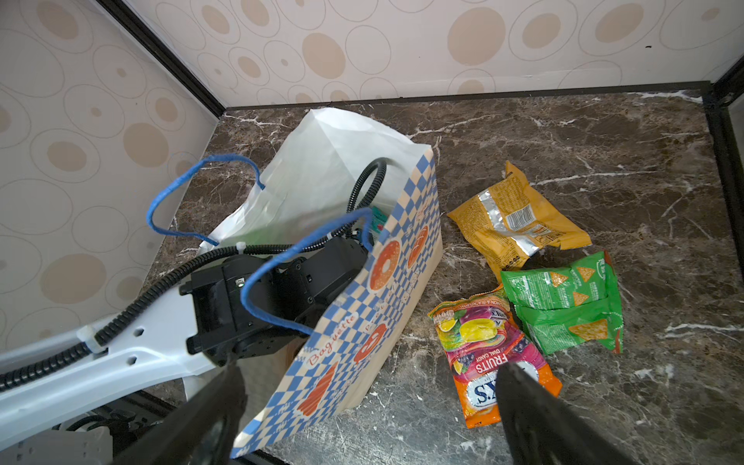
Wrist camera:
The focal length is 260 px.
If the photo were mistakenly rotated 180 degrees and then flipped left-to-right, which side of centre would the yellow packet @ <507, 221> be on, right or left?

right

If a tool sits on the right side of the green packet @ <567, 301> in the camera's view and pushes it sideways, will the green packet @ <567, 301> move away from the gripper?

no

To grab the orange packet @ <481, 338>, should the operator jog the gripper to the right or left, as seen in the camera image?

right

